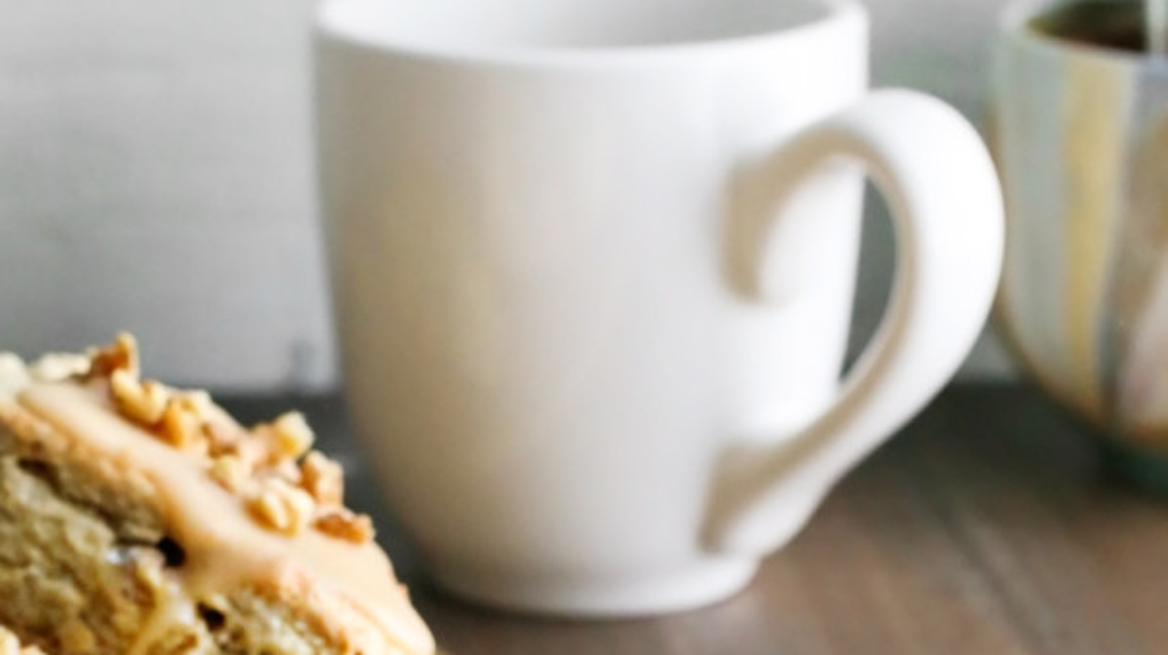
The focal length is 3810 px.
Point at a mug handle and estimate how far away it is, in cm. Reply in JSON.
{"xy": [909, 323], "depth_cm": 58.4}
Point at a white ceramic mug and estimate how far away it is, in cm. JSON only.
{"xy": [625, 269], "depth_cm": 58.8}
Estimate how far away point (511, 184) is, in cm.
58.3
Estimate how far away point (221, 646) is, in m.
0.519
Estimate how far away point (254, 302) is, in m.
0.703
